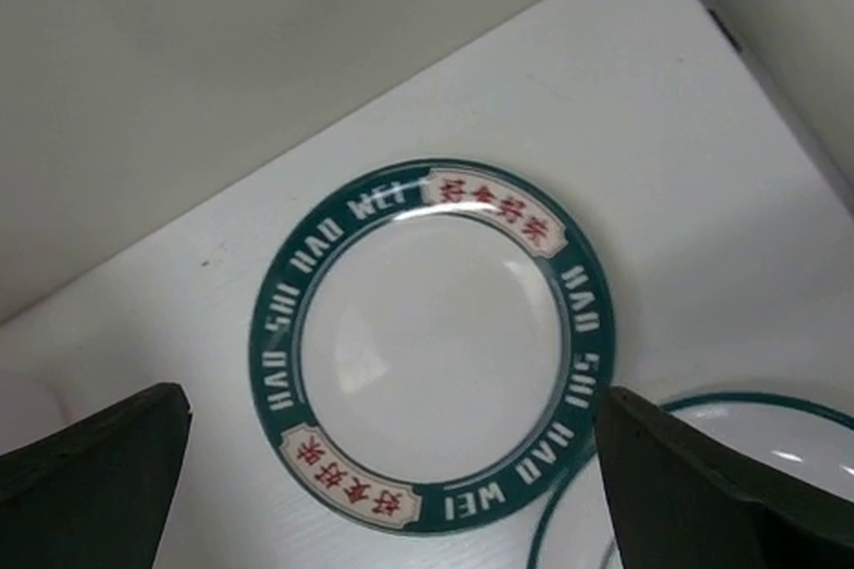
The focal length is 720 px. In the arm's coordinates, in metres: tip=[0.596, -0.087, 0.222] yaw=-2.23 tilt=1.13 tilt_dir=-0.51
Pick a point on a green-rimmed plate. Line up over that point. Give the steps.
Green-rimmed plate: at (434, 346)
Where the gripper would land: (530, 446)
Error right in the picture ≈ -0.045 m
Error up in the picture ≈ 0.048 m
Picture right, in the arm's axes = (cos(yaw), sin(yaw)) = (cos(-2.23), sin(-2.23)) = (-0.612, -0.790)
Picture up, in the arm's axes = (-sin(yaw), cos(yaw)) = (0.790, -0.612)
Move = error right · picture right + error up · picture up = -0.045 · (-0.612, -0.790) + 0.048 · (0.790, -0.612) = (0.065, 0.006) m
New position = tip + move = (0.596, -0.087) + (0.065, 0.006) = (0.661, -0.081) m
Distance to move = √(0.065² + 0.006²) = 0.065 m
Lined up to begin with (within 0.02 m)? 0.065 ≥ 0.02, so no
